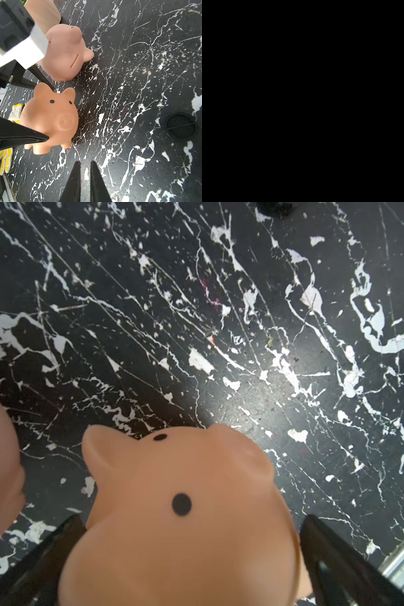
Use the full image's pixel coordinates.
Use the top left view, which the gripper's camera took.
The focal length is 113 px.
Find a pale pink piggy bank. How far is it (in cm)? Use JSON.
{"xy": [65, 52], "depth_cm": 22.9}
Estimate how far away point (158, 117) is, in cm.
16.7
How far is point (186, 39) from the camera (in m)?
0.17
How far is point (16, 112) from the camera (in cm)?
43.1
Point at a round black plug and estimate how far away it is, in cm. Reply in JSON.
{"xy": [181, 125], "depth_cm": 14.7}
